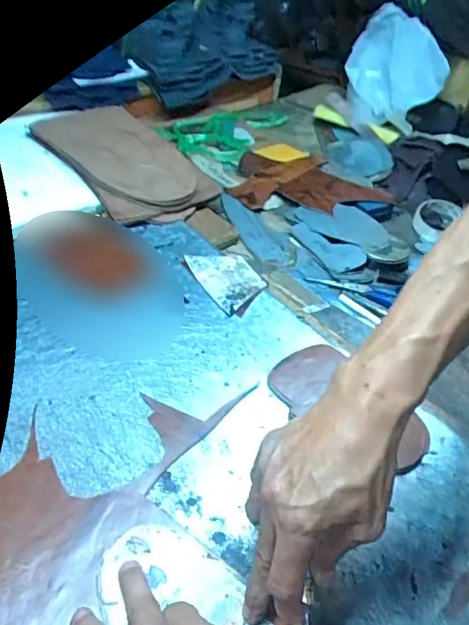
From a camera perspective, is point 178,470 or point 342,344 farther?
point 342,344

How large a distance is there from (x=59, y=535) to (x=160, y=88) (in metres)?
0.850

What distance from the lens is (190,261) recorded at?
2.076ft

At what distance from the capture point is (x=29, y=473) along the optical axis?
0.394 m

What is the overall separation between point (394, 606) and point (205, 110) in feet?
3.113

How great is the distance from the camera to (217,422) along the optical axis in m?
0.446

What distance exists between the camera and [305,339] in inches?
21.21

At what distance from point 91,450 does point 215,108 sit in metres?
0.847

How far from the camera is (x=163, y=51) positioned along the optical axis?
940 mm

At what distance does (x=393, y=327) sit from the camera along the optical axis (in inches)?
12.43

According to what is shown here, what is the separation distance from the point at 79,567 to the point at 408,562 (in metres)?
0.240

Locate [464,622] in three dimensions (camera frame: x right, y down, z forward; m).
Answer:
(0.157, 0.211, 0.333)

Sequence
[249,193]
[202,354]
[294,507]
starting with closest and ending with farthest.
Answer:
[294,507] < [202,354] < [249,193]

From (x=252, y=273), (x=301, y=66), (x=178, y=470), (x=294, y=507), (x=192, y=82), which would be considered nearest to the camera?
(x=294, y=507)

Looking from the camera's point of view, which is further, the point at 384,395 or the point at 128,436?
the point at 128,436

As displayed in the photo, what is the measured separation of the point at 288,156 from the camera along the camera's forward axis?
0.931 meters

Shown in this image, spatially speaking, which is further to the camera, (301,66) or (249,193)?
(301,66)

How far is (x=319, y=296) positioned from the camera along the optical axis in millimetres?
644

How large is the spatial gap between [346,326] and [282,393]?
0.526 feet

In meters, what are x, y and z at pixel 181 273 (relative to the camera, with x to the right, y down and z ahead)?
(-0.067, -0.049, 0.615)

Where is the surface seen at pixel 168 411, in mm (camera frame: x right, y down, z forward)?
(-62, 92, 454)

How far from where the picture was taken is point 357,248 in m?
0.707

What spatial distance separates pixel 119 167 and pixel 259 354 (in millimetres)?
392
